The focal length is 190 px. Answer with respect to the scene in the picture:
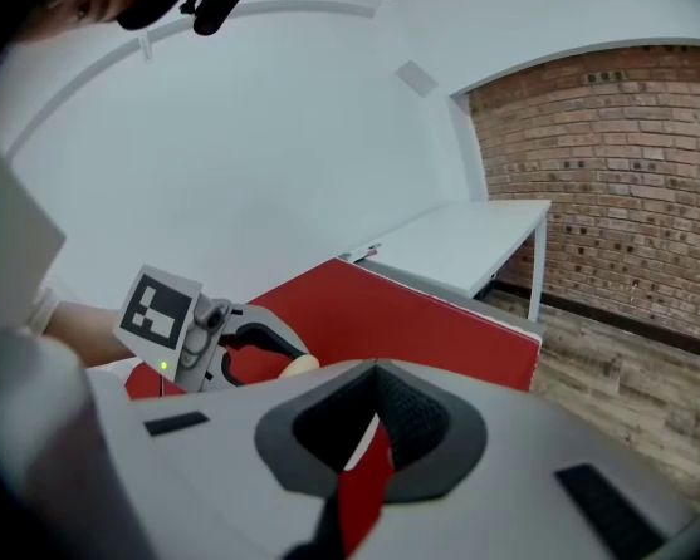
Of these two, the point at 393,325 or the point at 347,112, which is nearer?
the point at 393,325

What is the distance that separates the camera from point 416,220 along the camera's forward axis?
3.168 ft

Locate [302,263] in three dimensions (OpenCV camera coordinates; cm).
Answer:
(-21.4, -7.4, 84.2)

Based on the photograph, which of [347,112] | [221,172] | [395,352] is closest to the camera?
[395,352]

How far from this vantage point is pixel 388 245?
2.504 ft

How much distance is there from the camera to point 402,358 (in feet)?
0.95

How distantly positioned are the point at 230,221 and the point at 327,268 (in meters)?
0.44

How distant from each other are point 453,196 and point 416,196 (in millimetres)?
289

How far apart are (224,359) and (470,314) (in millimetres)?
369

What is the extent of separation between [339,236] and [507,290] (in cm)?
137.2

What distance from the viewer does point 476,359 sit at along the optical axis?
0.753 feet

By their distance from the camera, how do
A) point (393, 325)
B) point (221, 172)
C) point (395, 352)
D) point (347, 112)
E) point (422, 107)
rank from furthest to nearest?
point (422, 107) > point (347, 112) > point (221, 172) > point (393, 325) > point (395, 352)

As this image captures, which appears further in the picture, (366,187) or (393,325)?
(366,187)

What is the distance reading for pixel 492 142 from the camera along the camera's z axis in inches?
30.96

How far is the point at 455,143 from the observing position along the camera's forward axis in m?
0.83

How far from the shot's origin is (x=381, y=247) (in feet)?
2.52

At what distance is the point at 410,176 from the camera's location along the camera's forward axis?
92.6 centimetres

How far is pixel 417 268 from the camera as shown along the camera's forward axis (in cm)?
51.7

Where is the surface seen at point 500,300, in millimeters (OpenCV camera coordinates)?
(1152, 180, 1202)

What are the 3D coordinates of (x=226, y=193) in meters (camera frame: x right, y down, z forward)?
(-0.497, -0.330, 0.651)

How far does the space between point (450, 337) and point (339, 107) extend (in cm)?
102.4

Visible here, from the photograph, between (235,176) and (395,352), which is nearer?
(395,352)

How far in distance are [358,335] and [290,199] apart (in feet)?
2.11
